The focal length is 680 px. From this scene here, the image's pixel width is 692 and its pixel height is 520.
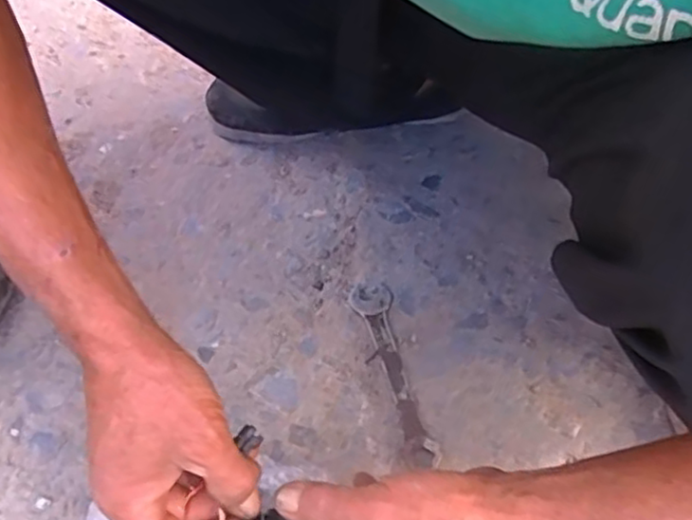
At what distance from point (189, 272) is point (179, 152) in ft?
0.444

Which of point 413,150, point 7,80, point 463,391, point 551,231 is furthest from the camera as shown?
point 413,150

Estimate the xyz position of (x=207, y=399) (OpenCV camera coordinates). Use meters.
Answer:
(-0.072, 0.072, 0.351)

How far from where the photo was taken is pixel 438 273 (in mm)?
584

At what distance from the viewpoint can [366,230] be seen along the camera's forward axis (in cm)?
61.2

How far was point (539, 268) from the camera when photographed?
579mm

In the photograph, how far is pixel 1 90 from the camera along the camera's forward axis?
1.057 feet

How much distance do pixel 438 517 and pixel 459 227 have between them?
31.8 cm

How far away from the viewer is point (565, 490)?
33.1 cm

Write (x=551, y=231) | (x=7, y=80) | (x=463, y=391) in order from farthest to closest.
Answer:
(x=551, y=231) > (x=463, y=391) > (x=7, y=80)

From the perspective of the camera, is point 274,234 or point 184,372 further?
point 274,234

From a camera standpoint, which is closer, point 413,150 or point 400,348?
point 400,348

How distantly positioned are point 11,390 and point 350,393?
277mm

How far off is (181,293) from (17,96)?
0.282 metres

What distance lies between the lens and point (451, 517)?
13.03 inches

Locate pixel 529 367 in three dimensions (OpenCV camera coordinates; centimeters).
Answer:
(14.6, 8.6, 54.0)

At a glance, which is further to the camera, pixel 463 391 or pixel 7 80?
pixel 463 391

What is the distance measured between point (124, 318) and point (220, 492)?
0.341 ft

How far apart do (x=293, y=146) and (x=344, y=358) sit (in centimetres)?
22.6

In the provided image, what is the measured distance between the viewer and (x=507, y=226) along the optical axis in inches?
23.78

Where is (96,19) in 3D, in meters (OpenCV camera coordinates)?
(-0.280, -0.270, 0.759)

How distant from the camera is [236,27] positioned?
1.478 ft

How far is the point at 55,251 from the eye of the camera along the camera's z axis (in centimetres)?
32.6
